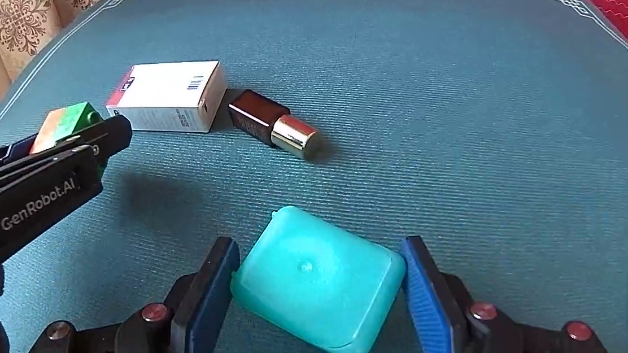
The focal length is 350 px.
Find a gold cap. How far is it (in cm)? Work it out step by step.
Pixel: (291, 134)
Edges: (273, 125), (317, 147)
Size in pixels = sqrt((317 - 273)^2 + (147 - 125)^2) = 49 px
True size ≈ 2.7 cm
Depth = focal length * true size / size in pixels = 350 * 2.7 / 49 = 19.3 cm
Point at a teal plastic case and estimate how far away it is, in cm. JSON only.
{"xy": [316, 280], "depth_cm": 9.8}
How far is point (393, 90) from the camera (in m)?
0.230
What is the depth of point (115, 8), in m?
0.398
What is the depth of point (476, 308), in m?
0.073
